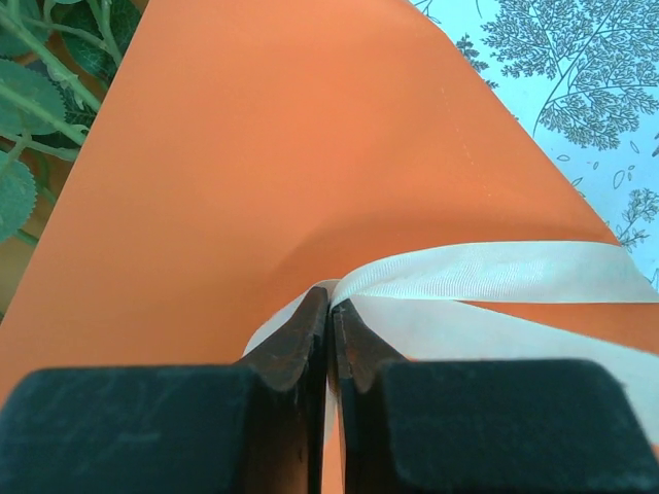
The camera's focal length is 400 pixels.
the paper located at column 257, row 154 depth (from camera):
159 mm
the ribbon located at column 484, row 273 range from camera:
156 mm
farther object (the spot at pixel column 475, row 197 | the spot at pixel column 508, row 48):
the spot at pixel column 508, row 48
